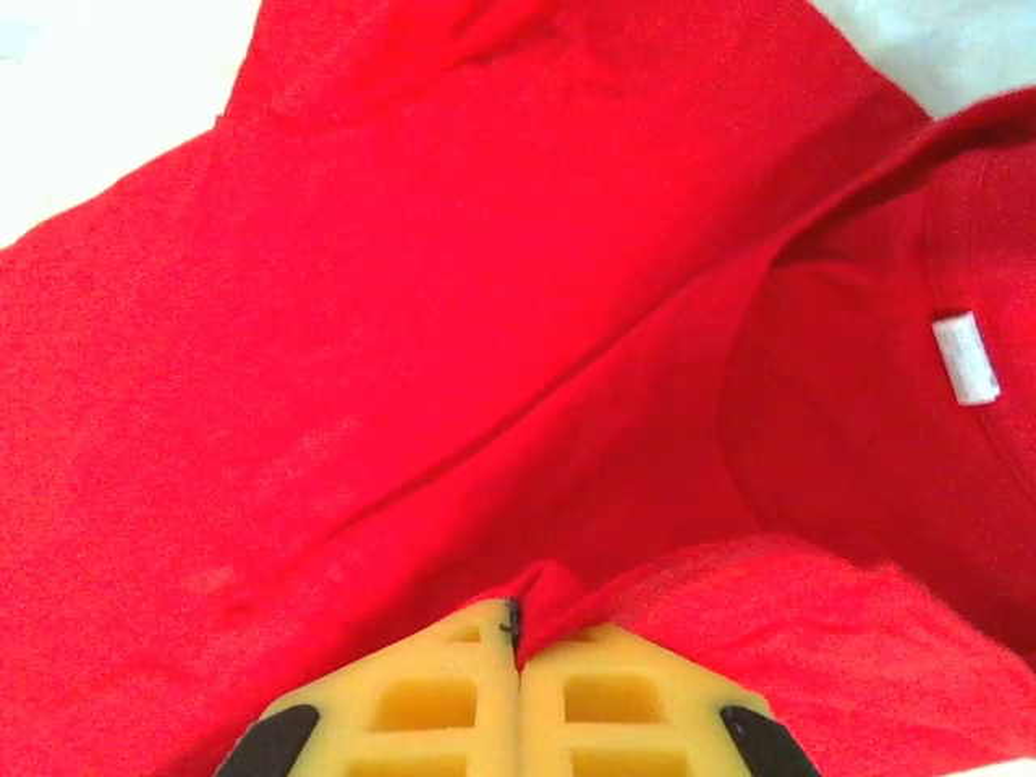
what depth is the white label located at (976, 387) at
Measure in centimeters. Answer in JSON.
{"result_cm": 18}
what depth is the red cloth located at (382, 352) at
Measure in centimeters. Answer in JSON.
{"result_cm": 25}
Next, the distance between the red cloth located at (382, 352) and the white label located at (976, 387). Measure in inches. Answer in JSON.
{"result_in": 8}
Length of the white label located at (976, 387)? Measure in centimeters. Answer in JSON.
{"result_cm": 3}
